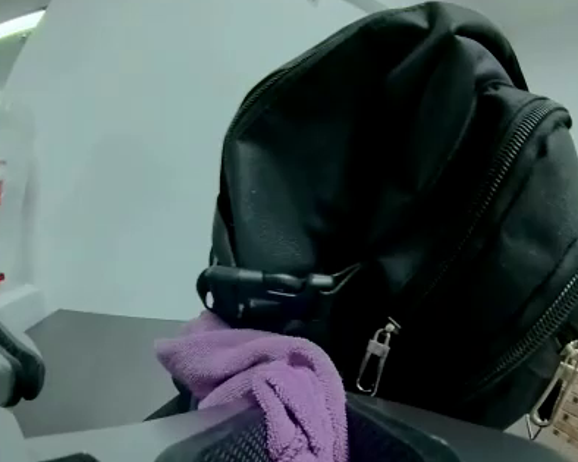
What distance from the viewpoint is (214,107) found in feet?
2.08

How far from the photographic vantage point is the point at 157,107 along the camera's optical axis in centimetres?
58.9

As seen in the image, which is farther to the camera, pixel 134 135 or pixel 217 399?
pixel 134 135

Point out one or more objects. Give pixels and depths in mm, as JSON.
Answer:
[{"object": "black backpack", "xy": [423, 203], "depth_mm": 81}, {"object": "bunched purple cloth", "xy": [276, 395], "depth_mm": 76}, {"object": "black strap buckle", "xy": [264, 292], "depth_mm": 101}]

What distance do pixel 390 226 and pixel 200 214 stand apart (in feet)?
2.02

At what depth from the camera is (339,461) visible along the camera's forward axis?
0.06 metres

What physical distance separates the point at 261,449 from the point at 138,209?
2.215ft

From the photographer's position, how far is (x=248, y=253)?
10.9 cm

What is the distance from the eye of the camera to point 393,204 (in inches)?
3.62

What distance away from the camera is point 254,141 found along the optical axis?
117 millimetres

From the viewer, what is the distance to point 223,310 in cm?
11.4

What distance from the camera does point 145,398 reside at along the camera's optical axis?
10.86 inches

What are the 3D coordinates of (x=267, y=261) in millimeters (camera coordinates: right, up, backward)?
(-11, -15, -108)

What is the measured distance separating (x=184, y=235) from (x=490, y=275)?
26.40 inches

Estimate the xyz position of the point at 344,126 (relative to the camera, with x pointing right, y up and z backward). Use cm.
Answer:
(2.6, 5.4, -11.0)

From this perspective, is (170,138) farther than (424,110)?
Yes

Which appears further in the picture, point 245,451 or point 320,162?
point 320,162

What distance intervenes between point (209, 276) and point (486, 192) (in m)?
0.12
